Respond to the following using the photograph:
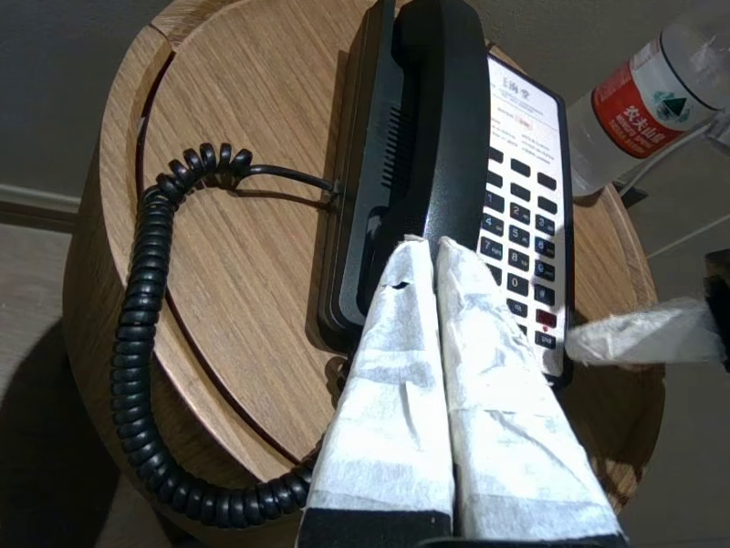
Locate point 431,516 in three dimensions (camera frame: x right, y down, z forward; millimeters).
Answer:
(8, 28, 69)

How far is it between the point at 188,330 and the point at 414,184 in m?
0.12

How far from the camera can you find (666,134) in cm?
39.8

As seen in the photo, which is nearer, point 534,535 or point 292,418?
point 534,535

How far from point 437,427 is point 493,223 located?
265 mm

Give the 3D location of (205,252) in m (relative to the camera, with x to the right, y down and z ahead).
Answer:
(-0.074, -0.010, 0.282)

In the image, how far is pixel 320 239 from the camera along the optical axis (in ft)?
1.06

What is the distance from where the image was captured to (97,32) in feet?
1.91

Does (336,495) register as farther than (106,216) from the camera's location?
No

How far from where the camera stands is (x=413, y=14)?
13.27 inches

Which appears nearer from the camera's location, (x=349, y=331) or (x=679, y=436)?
(x=349, y=331)

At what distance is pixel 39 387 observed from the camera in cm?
76.7

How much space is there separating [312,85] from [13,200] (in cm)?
61.1

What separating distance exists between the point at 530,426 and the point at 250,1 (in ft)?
1.20

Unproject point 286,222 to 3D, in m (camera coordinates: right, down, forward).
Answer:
(-0.040, -0.027, 0.315)

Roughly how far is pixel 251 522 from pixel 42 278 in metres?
0.72

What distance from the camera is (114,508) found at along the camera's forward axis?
75.7 centimetres

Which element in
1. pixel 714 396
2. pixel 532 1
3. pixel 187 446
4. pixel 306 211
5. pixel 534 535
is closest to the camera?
pixel 534 535

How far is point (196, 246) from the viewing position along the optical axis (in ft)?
0.92

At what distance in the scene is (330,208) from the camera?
0.32 m

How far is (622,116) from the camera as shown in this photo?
40.2 cm

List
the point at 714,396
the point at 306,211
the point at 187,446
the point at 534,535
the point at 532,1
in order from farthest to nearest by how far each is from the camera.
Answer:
the point at 714,396
the point at 532,1
the point at 306,211
the point at 187,446
the point at 534,535

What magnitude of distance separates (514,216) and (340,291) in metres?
0.13
